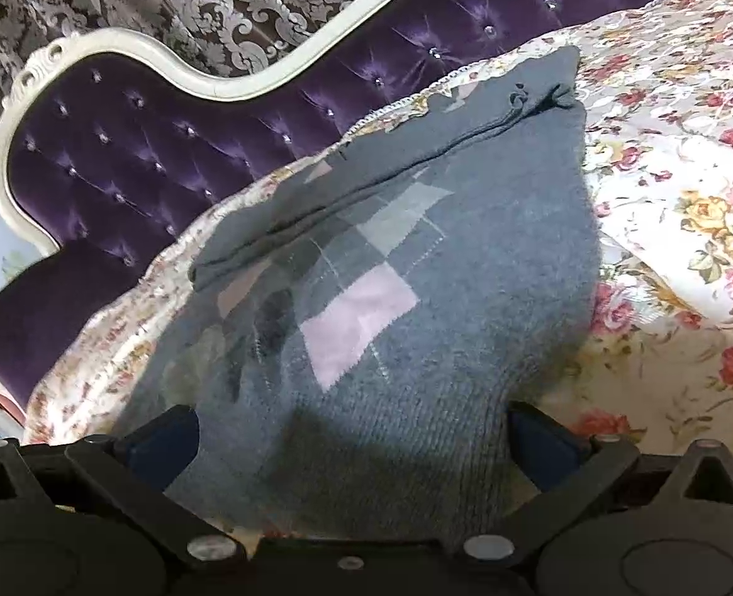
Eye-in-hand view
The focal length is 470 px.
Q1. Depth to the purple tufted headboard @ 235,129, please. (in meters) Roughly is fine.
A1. 0.76 meters

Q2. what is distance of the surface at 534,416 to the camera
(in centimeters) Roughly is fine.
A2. 11 centimeters

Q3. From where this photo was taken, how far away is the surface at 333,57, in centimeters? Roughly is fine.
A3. 65 centimeters

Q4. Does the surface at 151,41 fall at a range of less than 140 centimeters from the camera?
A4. yes

